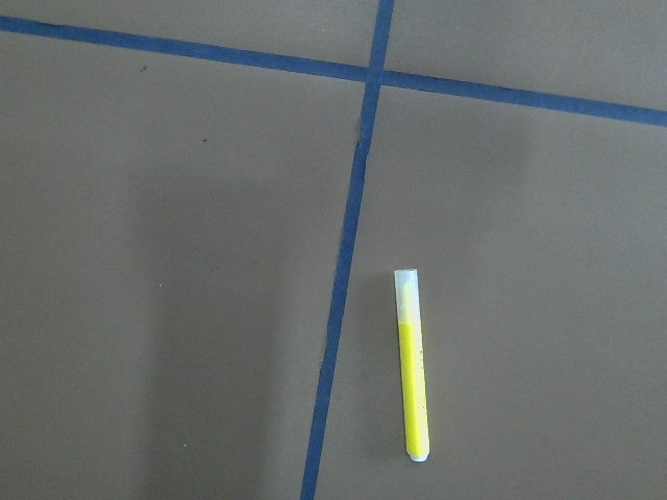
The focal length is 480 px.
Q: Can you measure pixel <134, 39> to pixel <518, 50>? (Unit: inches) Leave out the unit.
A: 10.4
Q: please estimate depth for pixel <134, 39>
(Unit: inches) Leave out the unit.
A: 13.2
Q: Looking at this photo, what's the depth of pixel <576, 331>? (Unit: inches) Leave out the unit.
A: 13.2
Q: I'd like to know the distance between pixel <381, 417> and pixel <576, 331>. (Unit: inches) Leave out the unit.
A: 5.8
